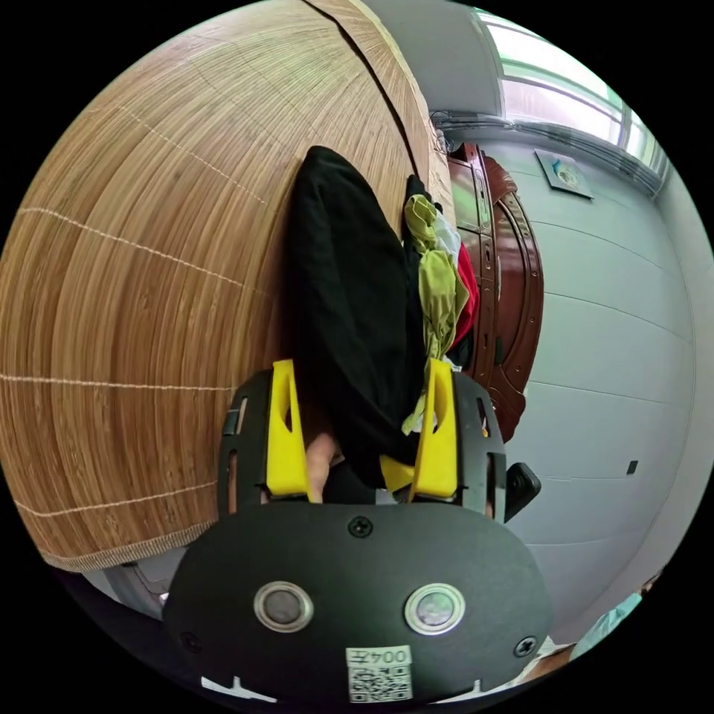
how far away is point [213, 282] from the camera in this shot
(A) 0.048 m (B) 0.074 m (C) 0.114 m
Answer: C
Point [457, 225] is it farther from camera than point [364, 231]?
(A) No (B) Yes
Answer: B
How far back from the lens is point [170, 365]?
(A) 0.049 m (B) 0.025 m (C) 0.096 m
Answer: C
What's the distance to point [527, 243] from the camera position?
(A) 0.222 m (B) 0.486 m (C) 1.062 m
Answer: C
